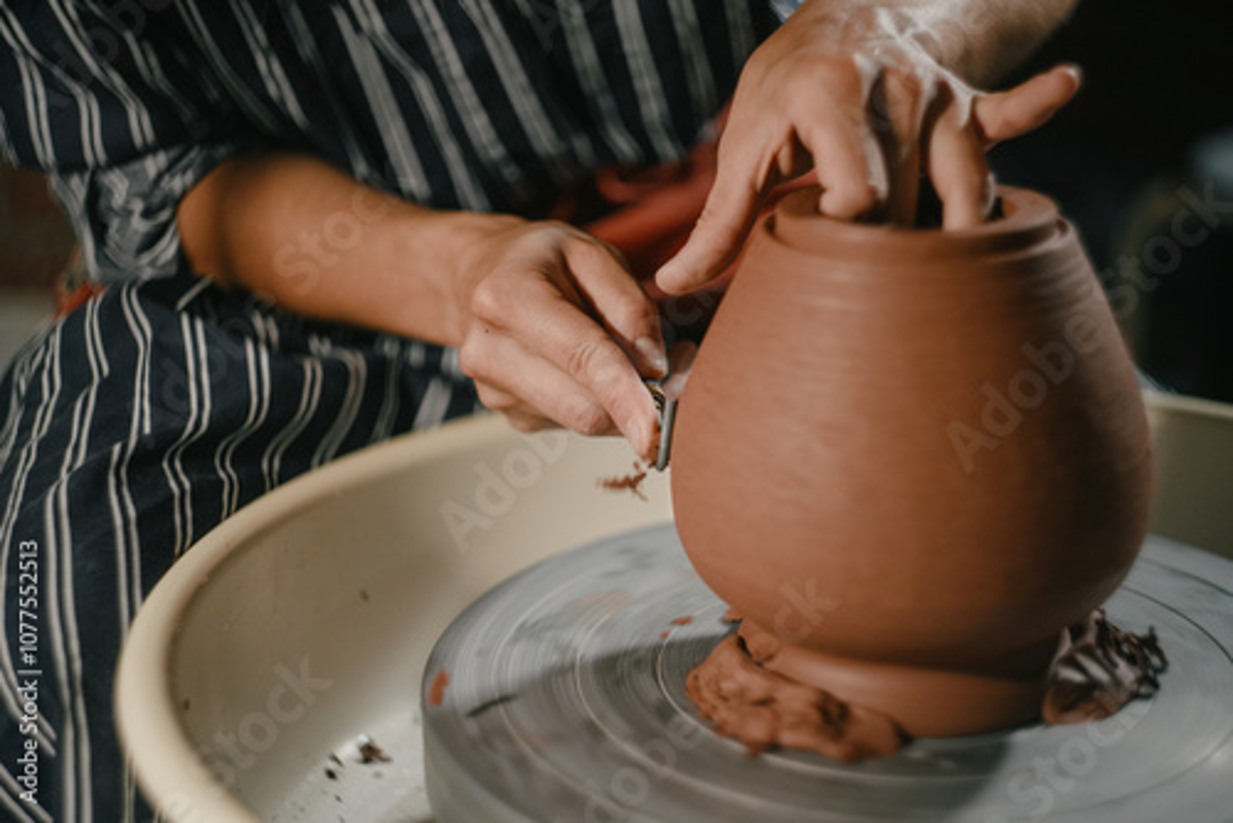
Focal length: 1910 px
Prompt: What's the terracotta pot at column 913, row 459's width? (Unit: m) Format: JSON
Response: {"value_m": 0.191}

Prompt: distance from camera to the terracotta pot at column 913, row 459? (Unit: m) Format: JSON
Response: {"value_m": 0.758}

